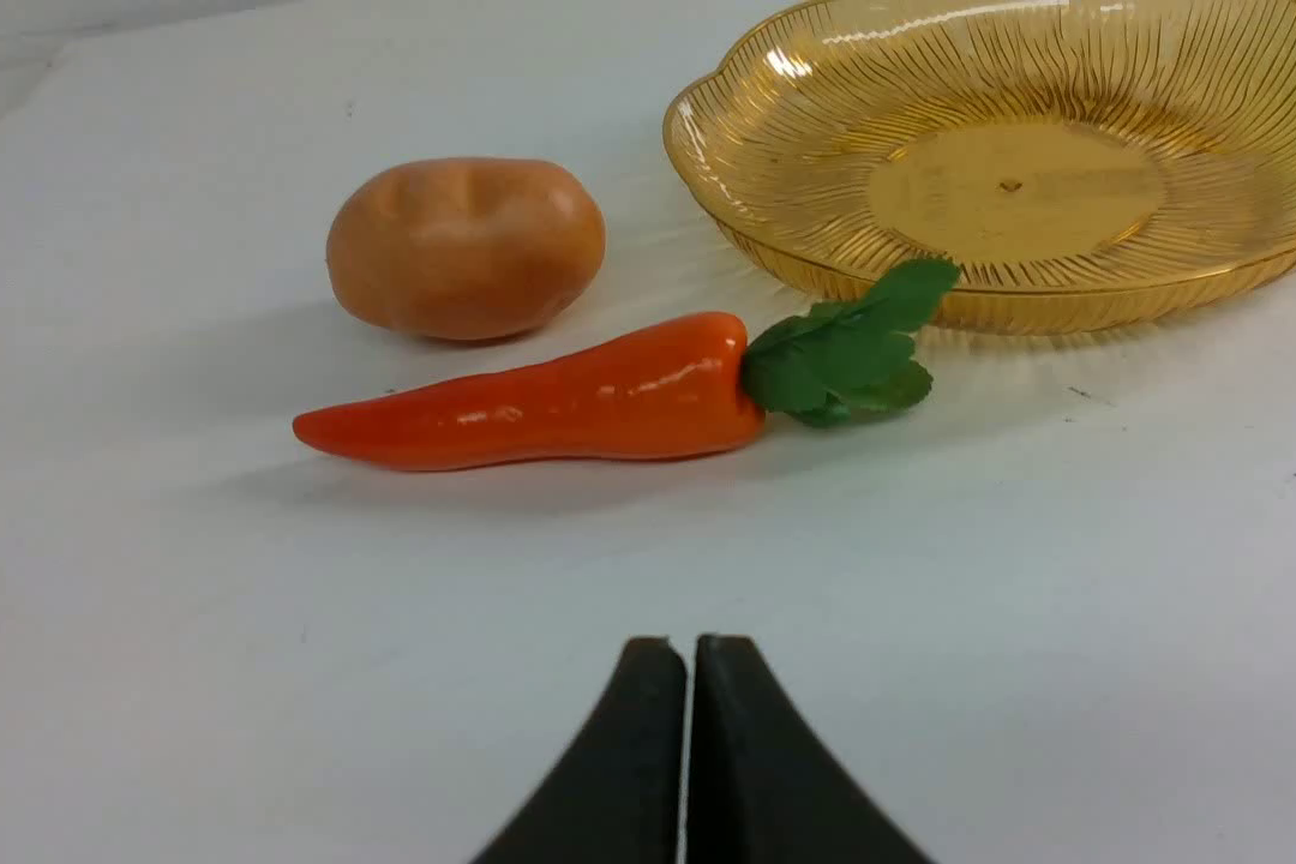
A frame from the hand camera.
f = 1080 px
Question: is the potato thinner than 4 cm across
Answer: no

Question: Quick question, how long is the potato (cm)?
Answer: 9.1

Question: What's the camera's distance to the yellow plate located at (1135,151) (cm)?
Answer: 41.4

